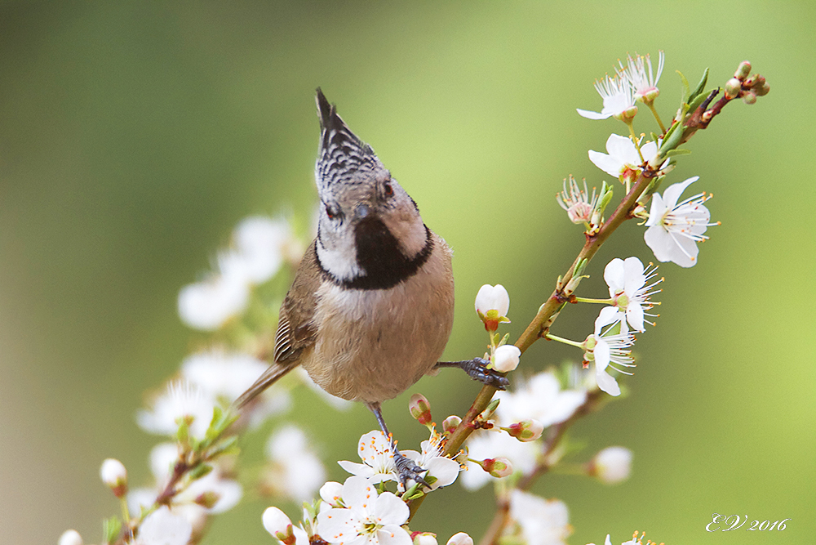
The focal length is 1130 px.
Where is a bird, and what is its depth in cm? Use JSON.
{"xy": [367, 287], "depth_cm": 28.6}
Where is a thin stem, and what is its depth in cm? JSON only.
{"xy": [545, 315], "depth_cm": 23.0}
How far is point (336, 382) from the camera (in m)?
0.301
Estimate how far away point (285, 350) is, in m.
0.321
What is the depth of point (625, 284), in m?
0.228
